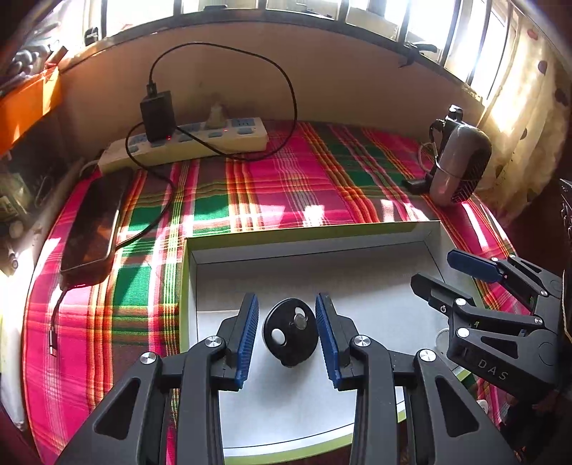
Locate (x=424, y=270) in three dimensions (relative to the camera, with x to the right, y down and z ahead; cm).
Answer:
(14.3, 2.9, 19.3)

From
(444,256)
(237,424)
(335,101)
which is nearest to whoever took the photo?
(237,424)

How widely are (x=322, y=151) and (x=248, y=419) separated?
332 millimetres

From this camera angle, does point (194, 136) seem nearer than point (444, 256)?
No

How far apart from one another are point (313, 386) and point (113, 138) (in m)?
0.48

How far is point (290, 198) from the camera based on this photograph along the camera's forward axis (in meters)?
0.23

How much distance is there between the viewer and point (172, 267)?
16.7 cm

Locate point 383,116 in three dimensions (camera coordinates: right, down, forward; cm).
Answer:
(21.4, -27.9, 39.4)

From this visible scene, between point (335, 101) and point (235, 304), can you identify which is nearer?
point (235, 304)

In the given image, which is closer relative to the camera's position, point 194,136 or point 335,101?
point 194,136

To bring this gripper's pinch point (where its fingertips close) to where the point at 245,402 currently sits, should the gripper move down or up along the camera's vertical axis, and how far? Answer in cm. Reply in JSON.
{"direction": "down", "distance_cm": 6.8}

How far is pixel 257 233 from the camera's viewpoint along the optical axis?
6.09 inches

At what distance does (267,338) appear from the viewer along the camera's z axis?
0.12 metres

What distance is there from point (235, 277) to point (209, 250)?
29 mm

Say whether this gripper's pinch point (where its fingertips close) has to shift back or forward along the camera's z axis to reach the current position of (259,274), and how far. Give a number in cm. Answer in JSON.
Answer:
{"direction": "forward", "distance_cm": 4.1}

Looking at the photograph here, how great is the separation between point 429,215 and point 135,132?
0.47 m

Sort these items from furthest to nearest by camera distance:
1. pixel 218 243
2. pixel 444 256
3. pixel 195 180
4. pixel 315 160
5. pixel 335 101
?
pixel 335 101 → pixel 315 160 → pixel 195 180 → pixel 444 256 → pixel 218 243

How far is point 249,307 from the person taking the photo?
0.10 meters

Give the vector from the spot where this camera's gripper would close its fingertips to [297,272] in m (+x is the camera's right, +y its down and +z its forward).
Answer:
(0.010, -0.011, 0.046)

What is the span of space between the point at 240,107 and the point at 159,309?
1.141ft

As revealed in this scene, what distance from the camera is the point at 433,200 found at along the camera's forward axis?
271 mm

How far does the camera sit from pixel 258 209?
21.2 centimetres

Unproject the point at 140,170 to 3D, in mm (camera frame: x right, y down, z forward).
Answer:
(-201, -101, 244)

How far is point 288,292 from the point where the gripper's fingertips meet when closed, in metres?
0.04

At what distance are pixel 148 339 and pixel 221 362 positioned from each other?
101mm

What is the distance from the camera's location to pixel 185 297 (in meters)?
0.13

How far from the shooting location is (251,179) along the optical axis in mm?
244
